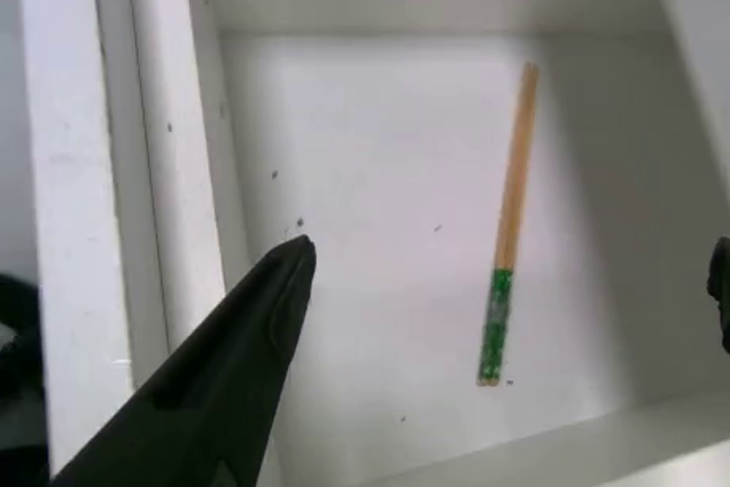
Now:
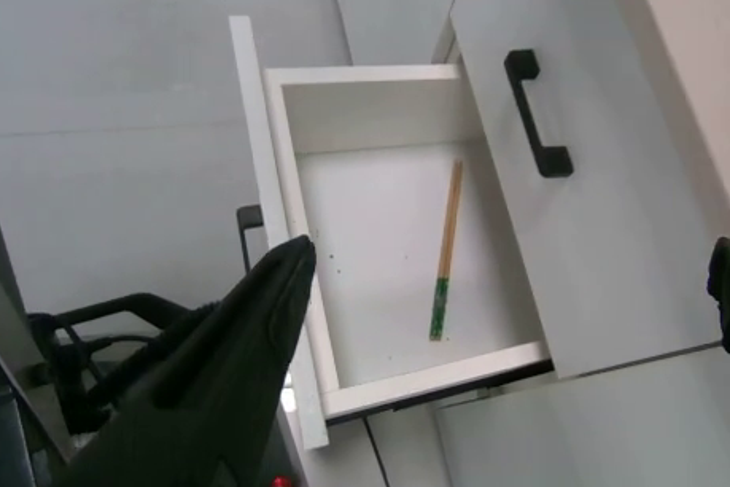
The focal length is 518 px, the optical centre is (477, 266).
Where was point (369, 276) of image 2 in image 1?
[369, 259]
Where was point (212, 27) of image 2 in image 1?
out of view
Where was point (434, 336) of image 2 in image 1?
[487, 378]
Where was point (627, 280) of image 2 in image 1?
out of view
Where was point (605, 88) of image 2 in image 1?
out of view
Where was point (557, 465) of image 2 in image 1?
out of view
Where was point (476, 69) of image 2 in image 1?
out of view
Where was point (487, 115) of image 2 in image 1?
out of view
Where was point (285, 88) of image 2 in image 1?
out of view
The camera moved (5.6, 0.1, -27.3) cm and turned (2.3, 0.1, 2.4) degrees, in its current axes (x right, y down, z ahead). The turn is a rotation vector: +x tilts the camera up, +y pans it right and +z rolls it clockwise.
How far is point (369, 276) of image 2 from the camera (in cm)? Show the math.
Same point in image 1: (369, 259)
Lens distortion: small
Without the rotation = (369, 259) rotated by (-2.3, -0.1, -2.4) degrees = (368, 284)
Shift in y = 284 − 276 = 8 px, too small to triangulate
Estimated depth ≈ 59.0 cm
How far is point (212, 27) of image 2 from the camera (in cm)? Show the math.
Same point in image 1: out of view, so can't triangulate
Estimated depth ≈ 101.1 cm
